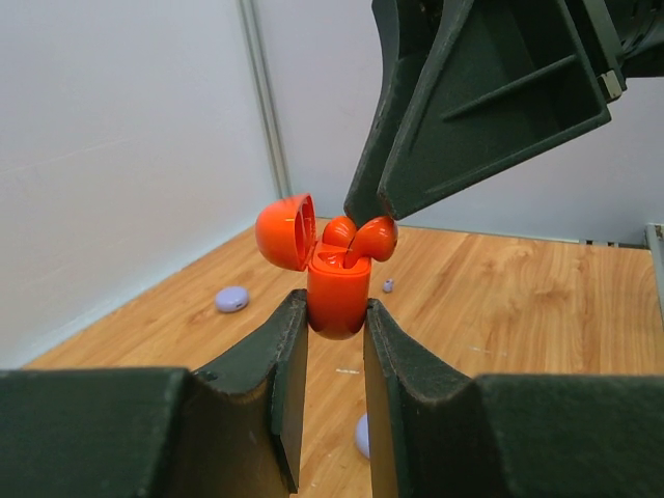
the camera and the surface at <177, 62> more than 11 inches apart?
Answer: yes
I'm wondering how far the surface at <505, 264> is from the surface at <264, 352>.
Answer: about 22.8 inches
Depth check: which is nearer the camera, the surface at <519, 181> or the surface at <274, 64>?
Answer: the surface at <519, 181>
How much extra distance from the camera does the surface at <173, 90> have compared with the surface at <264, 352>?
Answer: about 24.6 inches
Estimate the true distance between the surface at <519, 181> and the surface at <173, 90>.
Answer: about 25.1 inches
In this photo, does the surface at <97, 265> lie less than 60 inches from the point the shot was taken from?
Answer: yes
